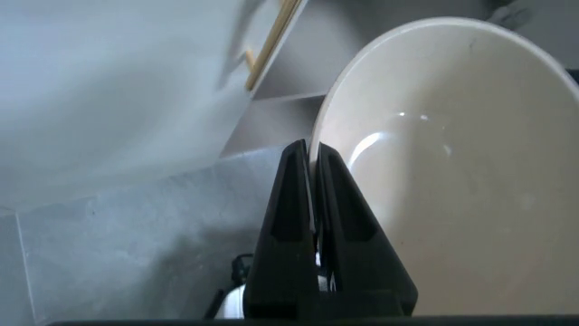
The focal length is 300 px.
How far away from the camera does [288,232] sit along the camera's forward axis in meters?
0.078

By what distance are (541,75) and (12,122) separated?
0.399 m

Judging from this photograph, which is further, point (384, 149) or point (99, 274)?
point (99, 274)

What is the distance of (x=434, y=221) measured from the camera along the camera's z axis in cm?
16.5

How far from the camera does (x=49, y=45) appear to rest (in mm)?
205

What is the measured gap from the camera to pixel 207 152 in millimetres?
625

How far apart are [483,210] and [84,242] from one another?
79.7 centimetres

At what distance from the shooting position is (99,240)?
69.3 cm

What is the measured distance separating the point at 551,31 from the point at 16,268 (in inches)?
40.48

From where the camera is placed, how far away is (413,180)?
168mm

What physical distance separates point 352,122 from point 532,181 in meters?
0.099

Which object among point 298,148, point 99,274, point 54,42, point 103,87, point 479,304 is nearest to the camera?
point 298,148

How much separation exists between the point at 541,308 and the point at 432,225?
0.056 metres

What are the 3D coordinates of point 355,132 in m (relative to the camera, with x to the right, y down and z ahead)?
(0.035, -0.017, 0.155)

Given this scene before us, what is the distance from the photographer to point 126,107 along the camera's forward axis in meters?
0.322

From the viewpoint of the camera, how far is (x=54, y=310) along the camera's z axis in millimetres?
629

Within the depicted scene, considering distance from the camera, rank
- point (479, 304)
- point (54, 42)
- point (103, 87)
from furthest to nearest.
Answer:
point (103, 87) → point (54, 42) → point (479, 304)

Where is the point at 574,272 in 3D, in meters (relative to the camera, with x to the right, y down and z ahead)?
(0.127, 0.048, 0.130)

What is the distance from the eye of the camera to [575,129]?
136mm

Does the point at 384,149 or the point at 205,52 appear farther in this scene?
the point at 205,52

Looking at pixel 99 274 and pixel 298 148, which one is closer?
pixel 298 148

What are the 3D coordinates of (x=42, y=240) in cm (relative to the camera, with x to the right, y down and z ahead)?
(-55.0, 16.9, 64.9)

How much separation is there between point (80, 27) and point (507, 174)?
0.283 meters
